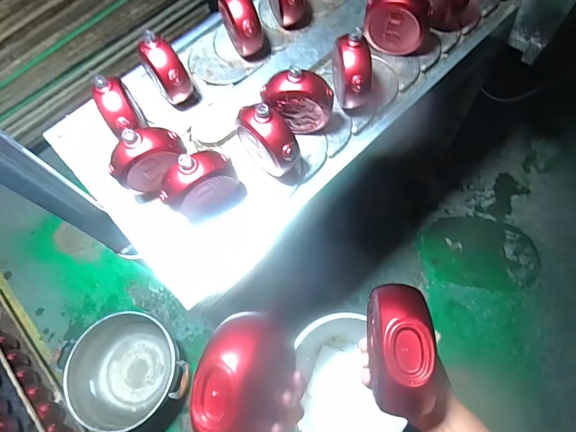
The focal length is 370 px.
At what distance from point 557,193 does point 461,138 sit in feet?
1.53

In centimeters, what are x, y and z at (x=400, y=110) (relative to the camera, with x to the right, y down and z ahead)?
(23.8, -22.3, 77.2)

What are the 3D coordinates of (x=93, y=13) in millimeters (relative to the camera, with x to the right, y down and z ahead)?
(-755, -789, 1423)

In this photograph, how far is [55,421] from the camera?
1.08m

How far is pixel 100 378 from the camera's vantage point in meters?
1.17

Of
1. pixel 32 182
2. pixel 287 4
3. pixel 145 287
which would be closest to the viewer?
pixel 32 182

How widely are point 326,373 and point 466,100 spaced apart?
992 mm

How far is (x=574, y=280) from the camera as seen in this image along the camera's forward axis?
1.28 metres

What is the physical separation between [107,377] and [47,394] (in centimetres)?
17.4

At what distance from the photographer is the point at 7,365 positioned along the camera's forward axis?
1063 mm

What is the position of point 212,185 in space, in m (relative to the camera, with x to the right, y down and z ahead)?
(-0.132, -0.054, 0.641)

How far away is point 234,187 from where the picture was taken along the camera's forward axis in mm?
695

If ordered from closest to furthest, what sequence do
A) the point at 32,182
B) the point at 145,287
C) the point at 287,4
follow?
the point at 32,182
the point at 287,4
the point at 145,287

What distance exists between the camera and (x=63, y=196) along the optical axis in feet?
2.10

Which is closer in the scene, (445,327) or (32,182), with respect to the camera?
(32,182)

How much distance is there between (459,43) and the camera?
846mm

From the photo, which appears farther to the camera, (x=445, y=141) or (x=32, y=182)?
(x=445, y=141)

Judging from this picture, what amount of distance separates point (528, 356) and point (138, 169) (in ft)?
4.28

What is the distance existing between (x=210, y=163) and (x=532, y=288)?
1218 mm

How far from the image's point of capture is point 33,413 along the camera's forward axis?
1001 millimetres

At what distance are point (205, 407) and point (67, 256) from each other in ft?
4.47

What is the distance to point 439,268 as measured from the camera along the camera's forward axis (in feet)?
4.35
